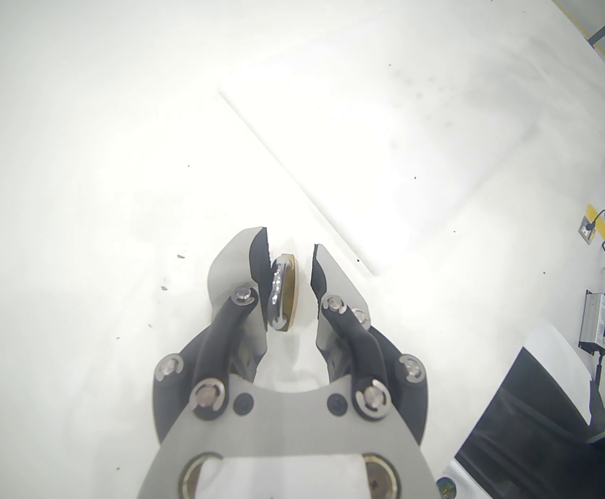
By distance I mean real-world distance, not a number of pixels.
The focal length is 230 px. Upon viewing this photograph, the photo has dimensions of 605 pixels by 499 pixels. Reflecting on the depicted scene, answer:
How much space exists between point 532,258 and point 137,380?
352 mm

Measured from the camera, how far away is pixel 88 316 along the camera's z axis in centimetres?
14.2

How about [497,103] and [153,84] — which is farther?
[497,103]

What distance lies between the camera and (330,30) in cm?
21.0

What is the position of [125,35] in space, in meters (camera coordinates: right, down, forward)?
(-0.148, -0.189, 0.178)

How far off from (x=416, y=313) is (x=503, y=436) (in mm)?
650

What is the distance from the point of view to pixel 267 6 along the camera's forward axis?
0.204 meters

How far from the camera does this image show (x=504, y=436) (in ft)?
1.589

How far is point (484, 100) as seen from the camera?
22.8 cm

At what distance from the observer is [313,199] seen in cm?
17.8

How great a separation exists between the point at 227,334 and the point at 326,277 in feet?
0.167

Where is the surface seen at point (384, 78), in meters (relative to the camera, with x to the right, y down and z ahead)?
(0.087, -0.165, 0.208)

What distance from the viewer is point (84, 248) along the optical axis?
14.8 cm

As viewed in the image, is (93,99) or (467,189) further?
(467,189)

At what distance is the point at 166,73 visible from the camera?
178 mm

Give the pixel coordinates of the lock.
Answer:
(289,294)

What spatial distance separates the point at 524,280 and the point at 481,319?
0.220ft

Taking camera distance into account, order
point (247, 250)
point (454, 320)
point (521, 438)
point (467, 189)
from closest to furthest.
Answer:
point (247, 250), point (454, 320), point (467, 189), point (521, 438)
